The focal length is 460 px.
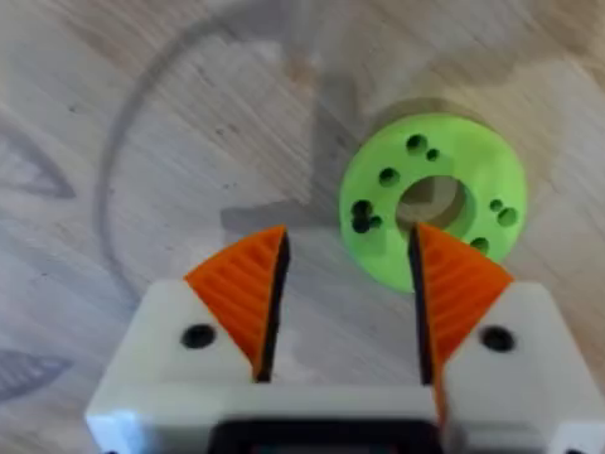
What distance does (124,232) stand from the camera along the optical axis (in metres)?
0.240

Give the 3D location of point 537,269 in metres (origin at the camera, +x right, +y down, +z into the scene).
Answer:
(0.129, 0.023, 0.245)

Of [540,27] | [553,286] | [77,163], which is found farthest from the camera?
[553,286]

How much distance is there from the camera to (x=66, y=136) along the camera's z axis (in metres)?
0.222

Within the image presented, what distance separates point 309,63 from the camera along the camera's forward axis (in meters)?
0.208

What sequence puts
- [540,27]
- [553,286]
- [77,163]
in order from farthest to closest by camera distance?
[553,286] > [77,163] > [540,27]

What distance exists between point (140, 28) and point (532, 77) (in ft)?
0.586

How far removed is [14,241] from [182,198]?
0.289 feet

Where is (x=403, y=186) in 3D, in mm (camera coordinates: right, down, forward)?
(46, -19, 207)

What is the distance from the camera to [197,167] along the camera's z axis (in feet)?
0.743

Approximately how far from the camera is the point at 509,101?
0.212m

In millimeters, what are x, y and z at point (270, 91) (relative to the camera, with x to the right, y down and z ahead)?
(-15, -62, 213)

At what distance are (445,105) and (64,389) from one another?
0.856ft

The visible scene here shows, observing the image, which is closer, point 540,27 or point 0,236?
point 540,27

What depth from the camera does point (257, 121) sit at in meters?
0.218

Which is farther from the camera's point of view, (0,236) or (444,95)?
(0,236)

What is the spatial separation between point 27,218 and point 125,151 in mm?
62

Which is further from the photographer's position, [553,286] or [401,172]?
[553,286]

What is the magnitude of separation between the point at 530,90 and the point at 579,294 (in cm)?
12.1

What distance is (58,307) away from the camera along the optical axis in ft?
0.840

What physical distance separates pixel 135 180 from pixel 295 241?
8.3 cm

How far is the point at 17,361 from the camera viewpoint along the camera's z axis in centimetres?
26.9

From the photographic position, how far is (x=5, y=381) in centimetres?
27.4
